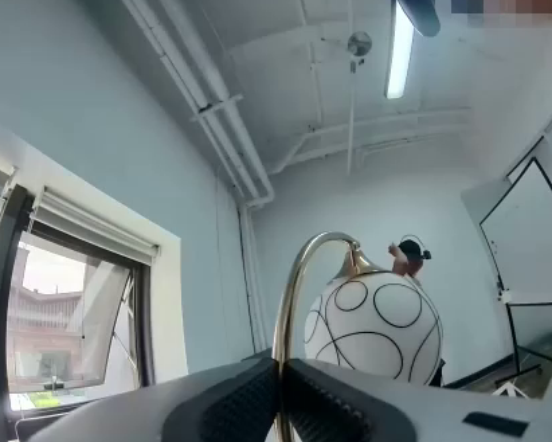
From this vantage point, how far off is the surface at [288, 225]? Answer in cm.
258.9 centimetres
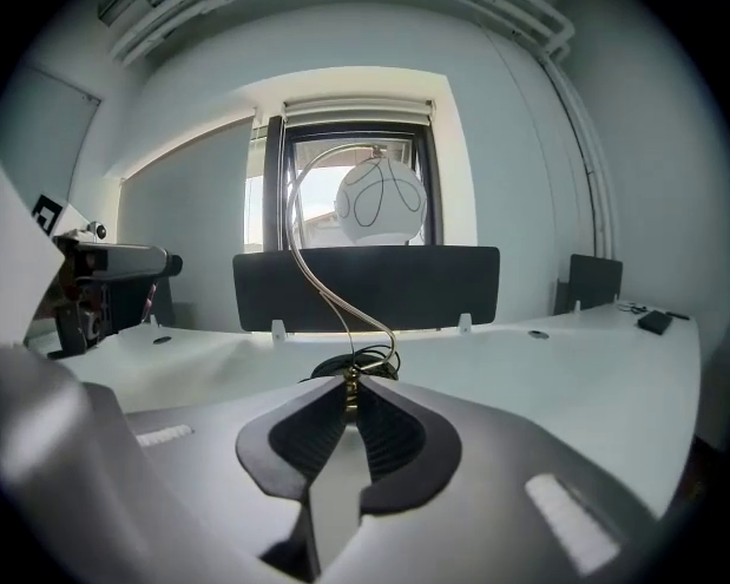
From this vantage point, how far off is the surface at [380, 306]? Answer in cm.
46.9 centimetres
